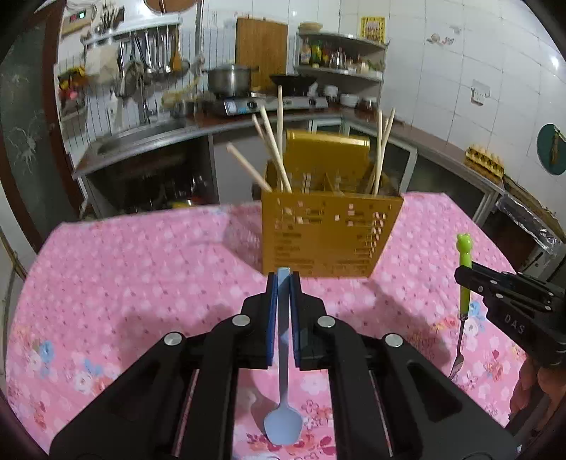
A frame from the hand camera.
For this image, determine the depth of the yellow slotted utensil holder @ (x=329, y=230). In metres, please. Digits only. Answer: 0.23
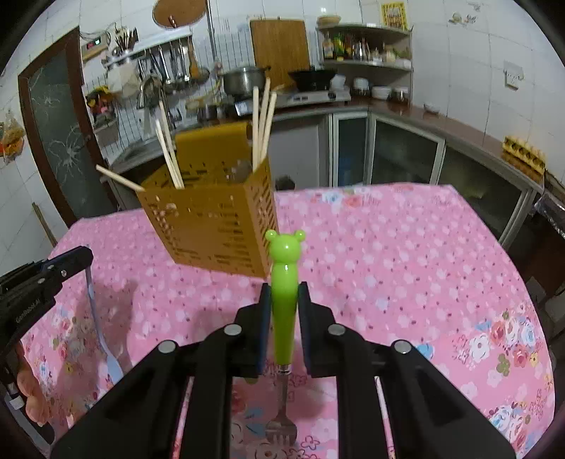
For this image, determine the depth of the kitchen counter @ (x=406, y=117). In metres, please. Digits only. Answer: 0.89
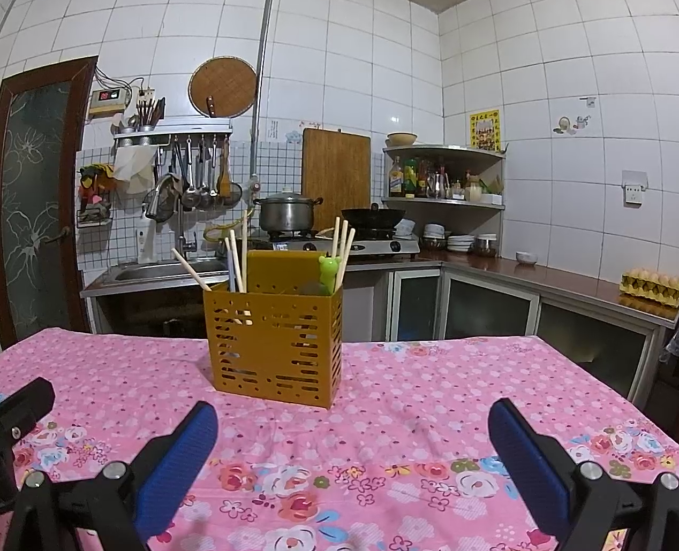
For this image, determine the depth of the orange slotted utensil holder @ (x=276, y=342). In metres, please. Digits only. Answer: 0.35
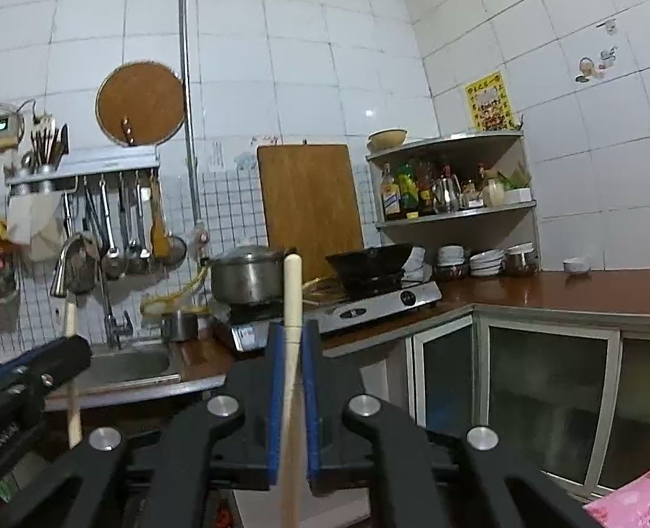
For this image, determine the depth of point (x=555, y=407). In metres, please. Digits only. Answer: 1.00
